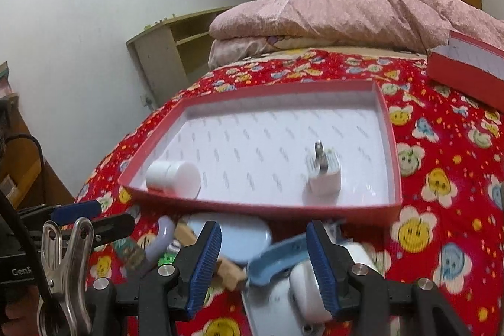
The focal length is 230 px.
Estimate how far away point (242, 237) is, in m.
0.166
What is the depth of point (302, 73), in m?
0.394
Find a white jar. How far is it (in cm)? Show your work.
Location: (174, 177)
Edges: (171, 195), (175, 160)
Apparent size = √((175 − 171)² + (195 − 160)²) = 35 px
Physical size ≈ 3.2 cm
Depth = focal length × physical size / apparent size = 230 × 3.2 / 35 = 21.0 cm
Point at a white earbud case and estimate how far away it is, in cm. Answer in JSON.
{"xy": [309, 286], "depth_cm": 12.1}
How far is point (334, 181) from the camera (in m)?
0.173
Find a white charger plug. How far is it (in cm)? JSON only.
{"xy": [324, 175], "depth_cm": 16.6}
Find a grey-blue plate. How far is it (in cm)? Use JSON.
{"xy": [279, 320], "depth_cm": 12.5}
